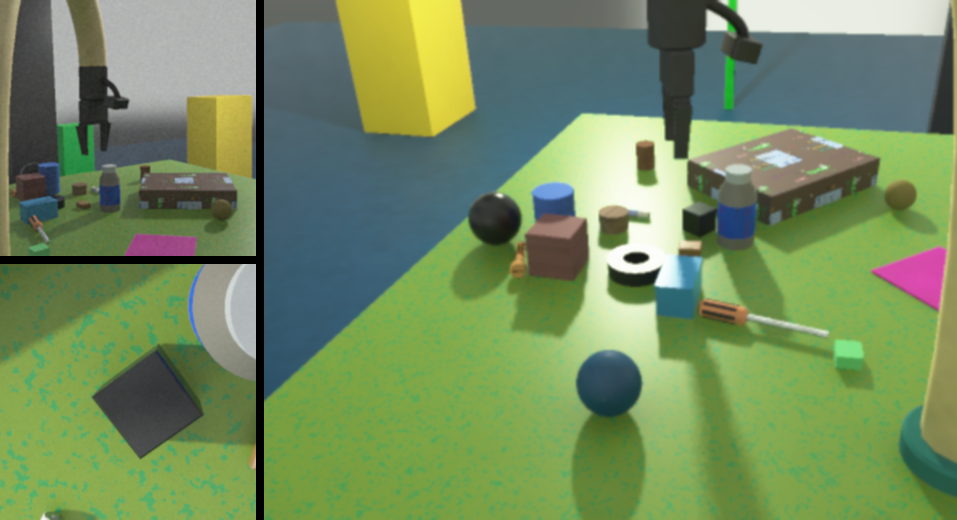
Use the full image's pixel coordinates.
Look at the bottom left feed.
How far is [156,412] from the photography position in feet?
0.62

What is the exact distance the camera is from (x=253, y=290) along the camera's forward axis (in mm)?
115

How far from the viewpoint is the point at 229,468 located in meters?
0.22

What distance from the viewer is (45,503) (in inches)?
9.18

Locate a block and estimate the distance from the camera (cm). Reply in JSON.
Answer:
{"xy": [148, 402], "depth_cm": 18.8}
